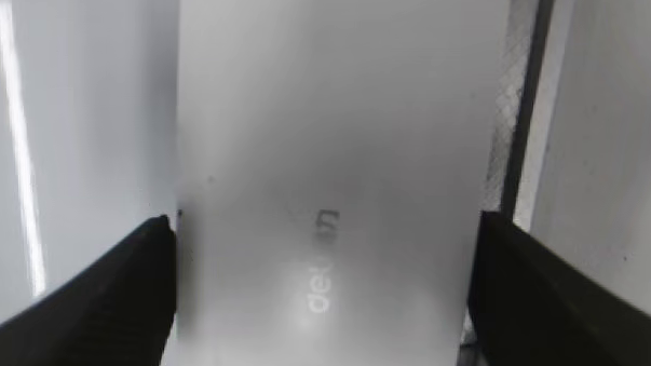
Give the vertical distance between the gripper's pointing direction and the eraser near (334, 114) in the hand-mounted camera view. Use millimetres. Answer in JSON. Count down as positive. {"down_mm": -34}
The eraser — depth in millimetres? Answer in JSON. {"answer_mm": 105}
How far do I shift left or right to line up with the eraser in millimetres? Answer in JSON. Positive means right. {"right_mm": 3}
